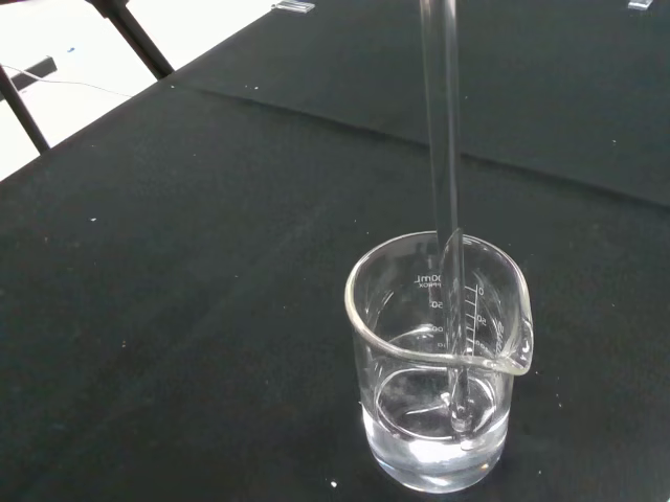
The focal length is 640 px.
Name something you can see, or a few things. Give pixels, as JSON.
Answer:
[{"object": "beaker", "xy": [440, 361]}, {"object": "glass rod", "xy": [445, 199]}]

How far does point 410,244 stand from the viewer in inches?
10.31

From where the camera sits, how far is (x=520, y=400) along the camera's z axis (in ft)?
1.01

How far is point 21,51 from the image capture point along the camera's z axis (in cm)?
224.7

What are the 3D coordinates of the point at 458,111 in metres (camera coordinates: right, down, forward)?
(0.092, -0.108, 0.491)

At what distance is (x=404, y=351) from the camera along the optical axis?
0.21 m

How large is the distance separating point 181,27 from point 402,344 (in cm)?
230.4

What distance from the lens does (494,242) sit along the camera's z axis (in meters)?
0.39

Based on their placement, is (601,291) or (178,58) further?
(178,58)

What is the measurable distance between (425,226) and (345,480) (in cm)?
17.8

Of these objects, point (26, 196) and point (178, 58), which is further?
point (178, 58)

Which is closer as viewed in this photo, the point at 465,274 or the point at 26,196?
the point at 465,274

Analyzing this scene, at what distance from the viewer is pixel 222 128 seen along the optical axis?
52.1cm

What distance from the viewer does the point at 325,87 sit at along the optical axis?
55.4 cm

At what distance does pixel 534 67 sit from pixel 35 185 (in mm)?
411

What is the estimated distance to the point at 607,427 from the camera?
11.61 inches

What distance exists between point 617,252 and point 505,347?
179 mm

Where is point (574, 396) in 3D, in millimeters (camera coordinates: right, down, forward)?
(113, 69, 308)
